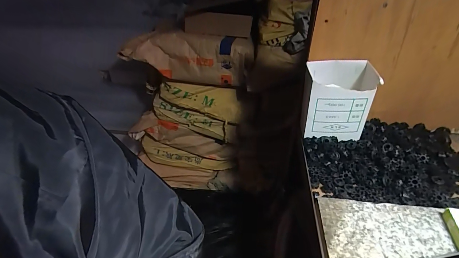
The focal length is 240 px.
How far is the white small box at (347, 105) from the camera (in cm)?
50.2
